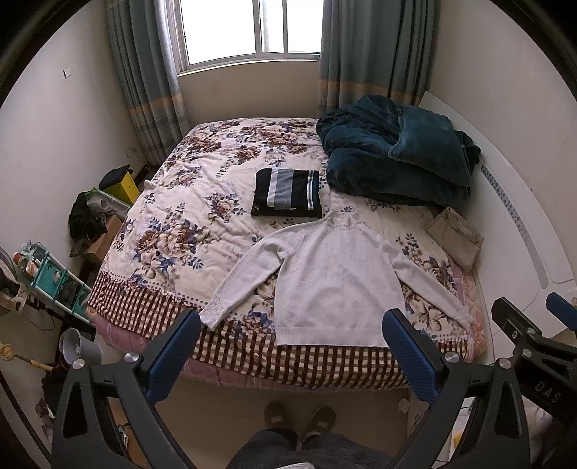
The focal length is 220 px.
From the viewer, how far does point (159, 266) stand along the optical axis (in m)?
0.753

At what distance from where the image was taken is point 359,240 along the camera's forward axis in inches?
33.27

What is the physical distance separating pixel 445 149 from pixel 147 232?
1.330 m

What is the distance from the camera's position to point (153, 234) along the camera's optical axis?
837mm

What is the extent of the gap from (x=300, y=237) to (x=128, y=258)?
2.431 feet

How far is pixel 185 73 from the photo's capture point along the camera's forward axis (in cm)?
96.4

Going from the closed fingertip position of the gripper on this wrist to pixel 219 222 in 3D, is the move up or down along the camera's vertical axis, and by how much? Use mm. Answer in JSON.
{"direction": "up", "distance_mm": 119}

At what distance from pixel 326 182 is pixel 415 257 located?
0.536 m

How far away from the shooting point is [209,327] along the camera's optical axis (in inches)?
24.07

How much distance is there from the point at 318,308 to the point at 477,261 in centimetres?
82.8

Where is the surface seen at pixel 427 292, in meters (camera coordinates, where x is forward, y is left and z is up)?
(0.738, -0.548, -0.192)

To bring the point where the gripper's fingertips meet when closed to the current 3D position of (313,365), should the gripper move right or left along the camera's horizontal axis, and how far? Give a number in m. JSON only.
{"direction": "right", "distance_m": 0.074}

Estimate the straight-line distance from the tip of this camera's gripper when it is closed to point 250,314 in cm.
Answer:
58.3

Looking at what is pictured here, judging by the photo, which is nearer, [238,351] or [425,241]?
[238,351]

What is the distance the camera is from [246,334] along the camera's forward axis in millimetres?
633

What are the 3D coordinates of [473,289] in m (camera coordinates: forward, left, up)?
(0.752, -0.863, -0.215)

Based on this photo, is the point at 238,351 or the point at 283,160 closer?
the point at 238,351

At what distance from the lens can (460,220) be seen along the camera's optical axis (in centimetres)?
84.9

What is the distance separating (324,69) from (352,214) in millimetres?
796

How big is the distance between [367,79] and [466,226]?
920mm

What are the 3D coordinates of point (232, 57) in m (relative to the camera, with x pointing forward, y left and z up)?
(0.945, 0.341, 1.121)

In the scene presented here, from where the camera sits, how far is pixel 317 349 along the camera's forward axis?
0.616m

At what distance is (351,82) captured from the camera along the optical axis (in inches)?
37.00

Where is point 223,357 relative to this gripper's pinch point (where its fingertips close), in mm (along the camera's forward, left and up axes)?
(469, 201, -317)

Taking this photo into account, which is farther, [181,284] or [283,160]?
[283,160]
